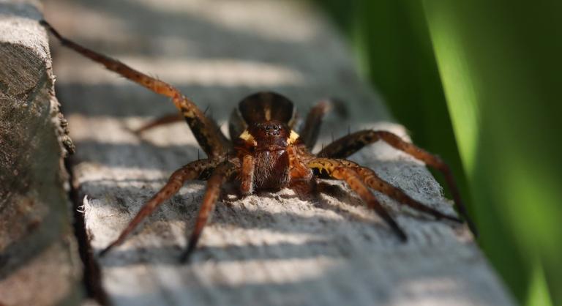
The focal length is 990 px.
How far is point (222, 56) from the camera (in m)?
0.132
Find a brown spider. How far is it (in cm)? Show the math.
Pixel: (269, 152)
Edges: (41, 23), (456, 193)
Size in the image = √((456 - 41)² + (193 - 23)²) = 448 px
True size ≈ 4.8 cm
Distance = focal length · true size / size in the image = 990 · 4.8 / 448 = 10.6 cm
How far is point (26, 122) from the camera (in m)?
0.092
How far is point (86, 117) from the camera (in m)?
0.115
